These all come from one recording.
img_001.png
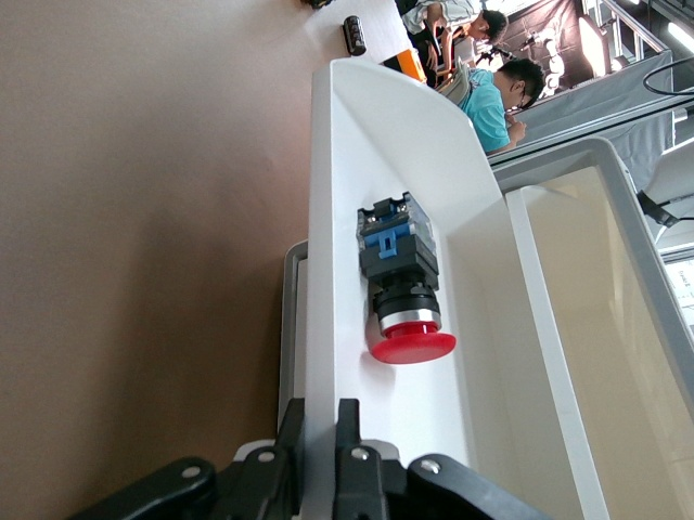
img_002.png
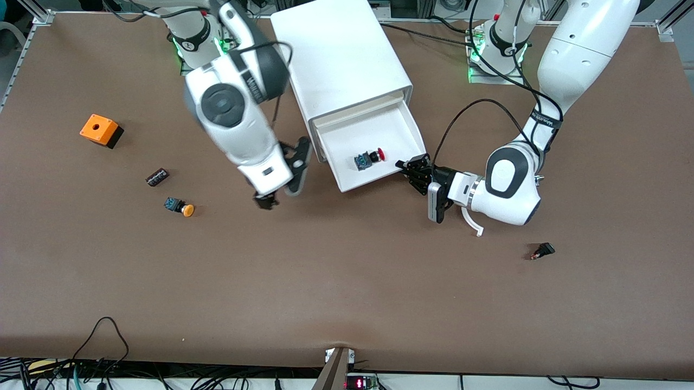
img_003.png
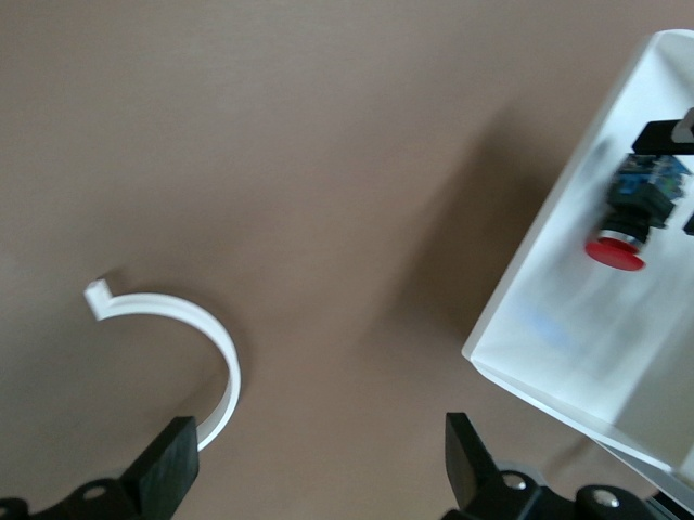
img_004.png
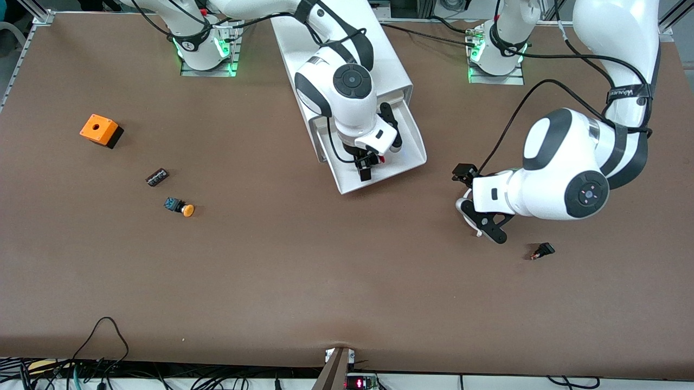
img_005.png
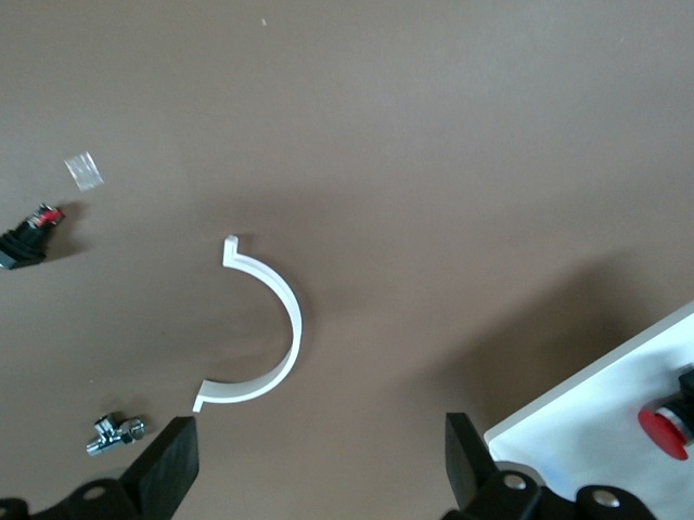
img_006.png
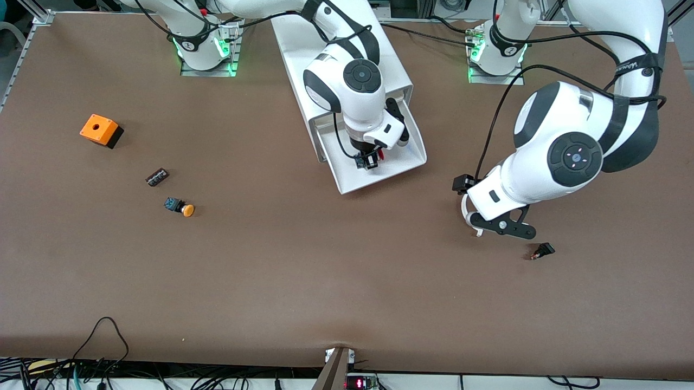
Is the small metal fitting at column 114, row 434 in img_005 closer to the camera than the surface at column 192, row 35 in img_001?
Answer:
No
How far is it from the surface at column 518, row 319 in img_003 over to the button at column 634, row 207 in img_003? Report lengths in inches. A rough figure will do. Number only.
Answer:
4
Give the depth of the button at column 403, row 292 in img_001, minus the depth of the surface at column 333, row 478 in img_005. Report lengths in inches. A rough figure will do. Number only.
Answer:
-12
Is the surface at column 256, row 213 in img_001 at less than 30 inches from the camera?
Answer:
Yes
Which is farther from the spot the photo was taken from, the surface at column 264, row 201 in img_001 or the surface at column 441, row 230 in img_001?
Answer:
surface at column 264, row 201 in img_001
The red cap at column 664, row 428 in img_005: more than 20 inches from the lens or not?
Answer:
No
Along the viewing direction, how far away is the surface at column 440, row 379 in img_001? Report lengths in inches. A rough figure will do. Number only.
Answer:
10
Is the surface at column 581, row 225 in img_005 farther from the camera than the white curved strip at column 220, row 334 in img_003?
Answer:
Yes
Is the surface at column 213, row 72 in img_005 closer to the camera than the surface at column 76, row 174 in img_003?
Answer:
No
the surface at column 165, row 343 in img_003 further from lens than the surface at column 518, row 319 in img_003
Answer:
Yes
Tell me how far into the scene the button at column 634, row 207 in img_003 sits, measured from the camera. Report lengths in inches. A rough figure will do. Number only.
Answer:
11
